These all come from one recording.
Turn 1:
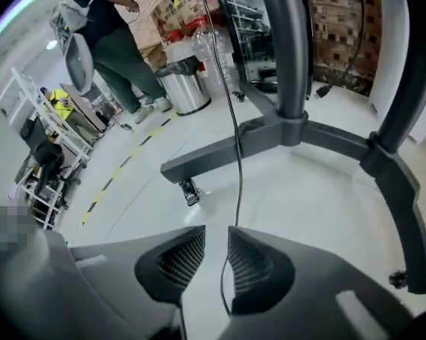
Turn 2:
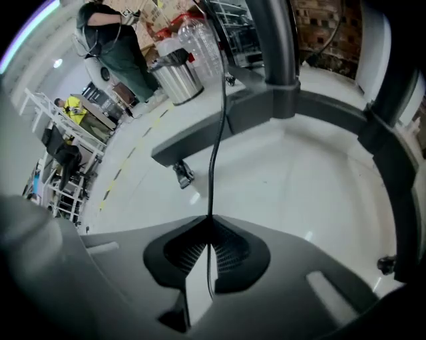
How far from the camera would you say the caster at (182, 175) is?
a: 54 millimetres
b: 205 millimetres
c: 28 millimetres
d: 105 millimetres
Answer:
b: 205 millimetres
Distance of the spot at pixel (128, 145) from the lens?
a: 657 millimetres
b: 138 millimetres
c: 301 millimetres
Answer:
a: 657 millimetres
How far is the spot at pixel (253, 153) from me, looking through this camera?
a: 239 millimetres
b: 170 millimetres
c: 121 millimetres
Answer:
a: 239 millimetres
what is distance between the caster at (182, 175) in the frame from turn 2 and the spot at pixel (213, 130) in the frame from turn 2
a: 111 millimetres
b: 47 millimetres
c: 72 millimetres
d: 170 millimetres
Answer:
a: 111 millimetres
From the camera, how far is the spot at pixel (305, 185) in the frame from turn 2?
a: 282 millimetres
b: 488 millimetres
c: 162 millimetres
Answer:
c: 162 millimetres
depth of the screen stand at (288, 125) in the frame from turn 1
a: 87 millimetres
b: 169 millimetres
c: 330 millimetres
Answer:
b: 169 millimetres
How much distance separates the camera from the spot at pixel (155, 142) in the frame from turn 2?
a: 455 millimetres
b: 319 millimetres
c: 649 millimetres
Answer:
a: 455 millimetres
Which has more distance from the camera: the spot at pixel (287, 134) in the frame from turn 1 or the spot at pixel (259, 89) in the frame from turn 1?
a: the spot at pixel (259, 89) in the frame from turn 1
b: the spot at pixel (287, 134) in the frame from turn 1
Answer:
a: the spot at pixel (259, 89) in the frame from turn 1
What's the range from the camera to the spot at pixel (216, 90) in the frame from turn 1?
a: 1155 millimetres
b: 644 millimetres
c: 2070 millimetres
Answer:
b: 644 millimetres
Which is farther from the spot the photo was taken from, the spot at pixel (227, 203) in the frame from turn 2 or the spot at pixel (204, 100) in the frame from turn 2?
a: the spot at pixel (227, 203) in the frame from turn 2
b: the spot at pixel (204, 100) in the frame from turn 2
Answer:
b: the spot at pixel (204, 100) in the frame from turn 2
